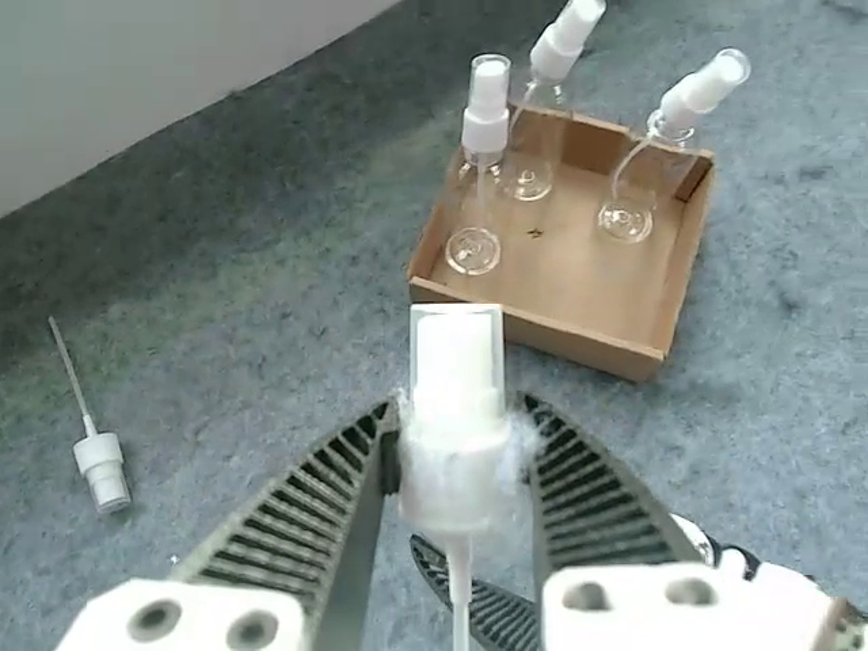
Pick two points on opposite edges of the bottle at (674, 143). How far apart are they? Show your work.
Actual size ≈ 3.3 cm
Opposite edges: (645, 125), (693, 155)
Apparent size = √((693 - 645)² + (155 - 125)²) = 57 px
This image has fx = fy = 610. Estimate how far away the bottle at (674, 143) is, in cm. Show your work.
Distance = focal length × actual size / apparent size = 610 × 3.3 / 57 = 35.3 cm
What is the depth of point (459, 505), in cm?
11.1
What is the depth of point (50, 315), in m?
0.396
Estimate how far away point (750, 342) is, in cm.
38.1
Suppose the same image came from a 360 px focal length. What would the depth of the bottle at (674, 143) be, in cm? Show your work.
Distance = focal length × actual size / apparent size = 360 × 3.3 / 57 = 20.8 cm
